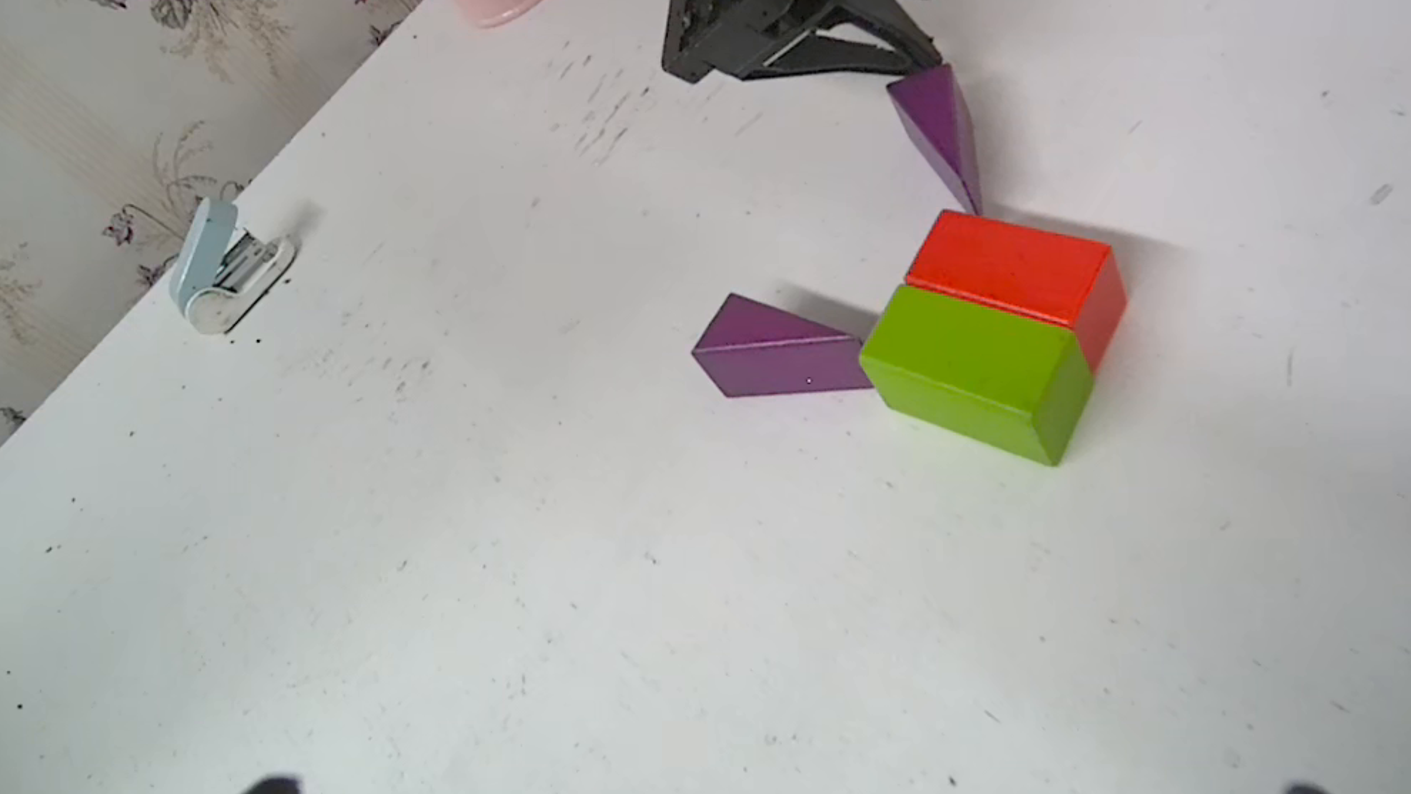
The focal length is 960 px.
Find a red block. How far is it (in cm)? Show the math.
Position in the image: (1053, 277)
Edges: (932, 230), (1121, 317)
Span in pixels = √((1121 − 932)² + (317 − 230)²) = 208 px
Actual span ≈ 6.3 cm
Depth = focal length × actual span / span in pixels = 960 × 6.3 / 208 = 29.1 cm
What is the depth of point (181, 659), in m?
0.41
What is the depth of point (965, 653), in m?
0.27
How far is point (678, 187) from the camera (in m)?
0.44
